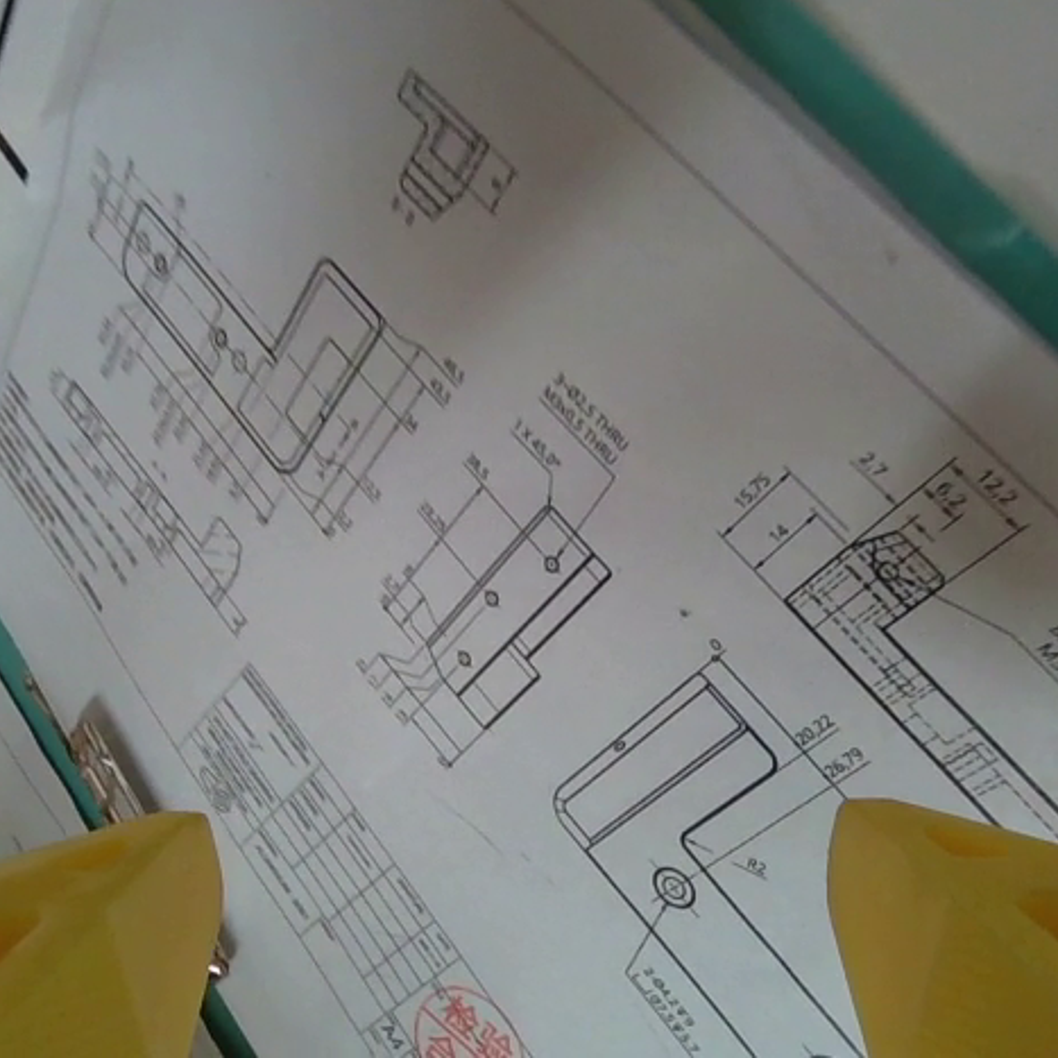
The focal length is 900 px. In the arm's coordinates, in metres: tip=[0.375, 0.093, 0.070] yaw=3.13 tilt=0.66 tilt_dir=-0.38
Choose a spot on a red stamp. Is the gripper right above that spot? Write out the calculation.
Red stamp: pixel (458, 1022)
Going straight down, the gripper lands at: (729, 677)
Gap right in the picture ≈ -0.059 m
Gap up in the picture ≈ -0.096 m
Picture right, in the arm's axes = (cos(yaw), sin(yaw)) = (cos(3.13), sin(3.13)) = (-1.000, 0.012)
Picture up, in the arm's axes = (-sin(yaw), cos(yaw)) = (-0.012, -1.000)
Move = gap right × picture right + gap up × picture up = -0.059 × (-1.000, 0.012) + (-0.096) × (-0.012, -1.000) = (0.060, 0.095) m
Target = tip + move = (0.375, 0.093) + (0.060, 0.095) = (0.435, 0.188) m
Length of the move = √(0.060² + 0.095²) = 0.112 m
Lined up (within 0.02 m)? 0.112 ≥ 0.02, so no
